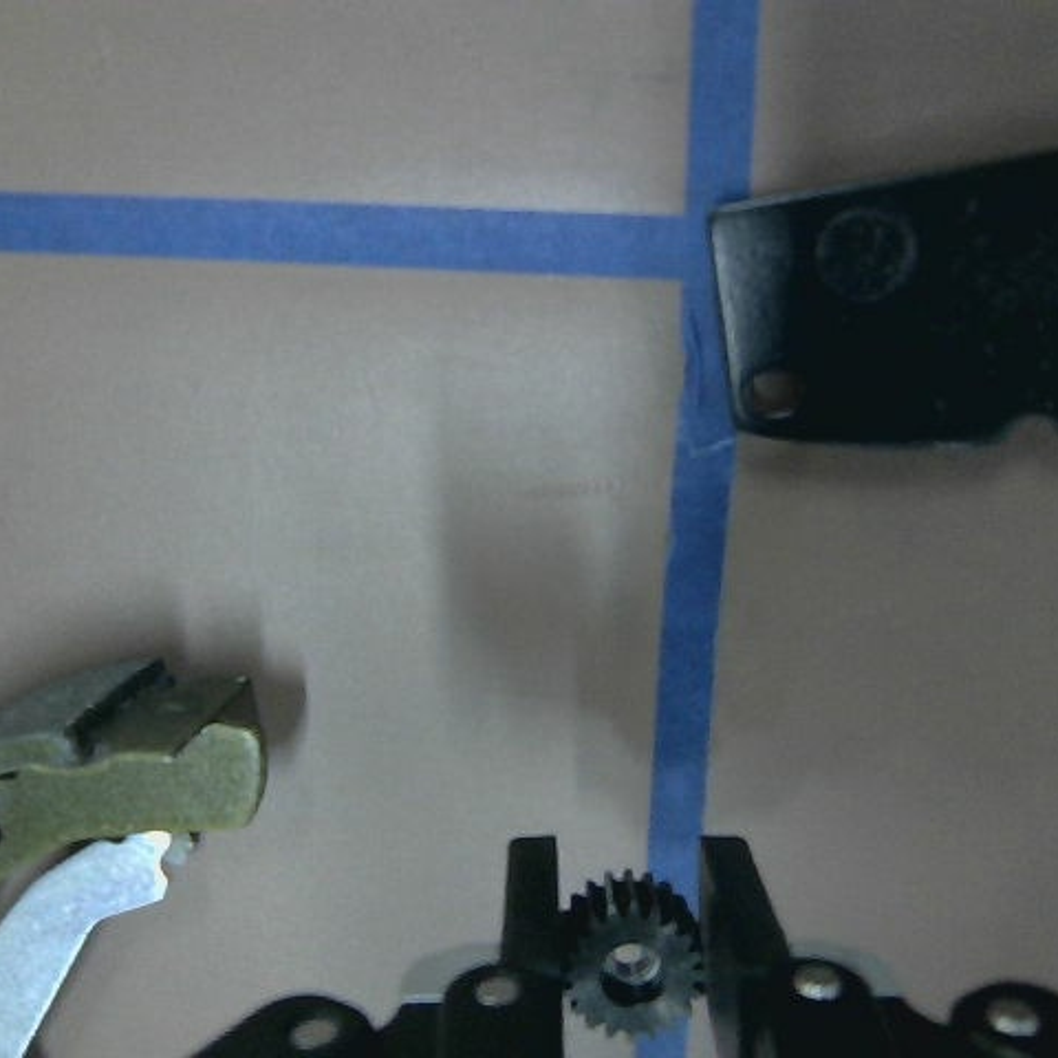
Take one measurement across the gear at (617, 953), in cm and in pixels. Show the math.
Real size ≈ 1.6 cm
Edge pixels: (568, 955), (698, 950)
Size in the image = √((698 − 568)² + (955 − 950)²) = 130 px
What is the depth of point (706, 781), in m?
0.187
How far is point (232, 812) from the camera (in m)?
0.179
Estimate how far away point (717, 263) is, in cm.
15.4
